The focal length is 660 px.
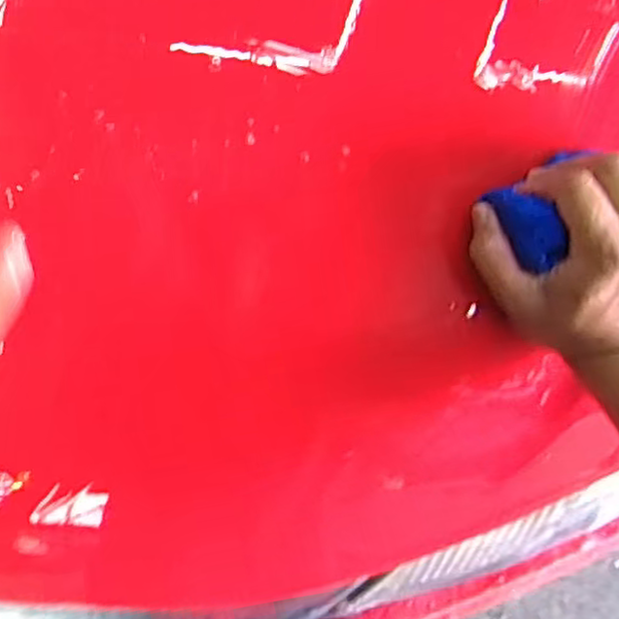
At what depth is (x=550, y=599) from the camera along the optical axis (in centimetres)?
137.4

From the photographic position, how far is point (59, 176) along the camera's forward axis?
39.4 centimetres

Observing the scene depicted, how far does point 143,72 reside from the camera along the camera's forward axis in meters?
0.387

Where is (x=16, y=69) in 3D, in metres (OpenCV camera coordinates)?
(-0.185, -0.151, 0.374)

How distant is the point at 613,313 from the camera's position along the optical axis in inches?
17.33

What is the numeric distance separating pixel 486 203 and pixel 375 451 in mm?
266

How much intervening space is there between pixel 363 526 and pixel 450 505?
3.34 inches

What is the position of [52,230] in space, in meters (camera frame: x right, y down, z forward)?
(-0.165, -0.050, 0.401)

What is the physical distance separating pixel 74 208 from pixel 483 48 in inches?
11.68

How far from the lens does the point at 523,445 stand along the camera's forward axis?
53.6cm

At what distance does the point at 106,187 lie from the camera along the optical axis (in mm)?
400

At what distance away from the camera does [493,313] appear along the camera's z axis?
487 mm

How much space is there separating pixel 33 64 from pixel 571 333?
0.374 metres

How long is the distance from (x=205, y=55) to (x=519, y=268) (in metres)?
0.235

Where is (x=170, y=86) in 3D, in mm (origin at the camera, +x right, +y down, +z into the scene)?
(-88, -141, 392)

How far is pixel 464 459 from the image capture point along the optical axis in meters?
0.575

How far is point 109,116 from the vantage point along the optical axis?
0.389 m

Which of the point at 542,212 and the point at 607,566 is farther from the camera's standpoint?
the point at 607,566

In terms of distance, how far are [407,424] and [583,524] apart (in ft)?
0.560
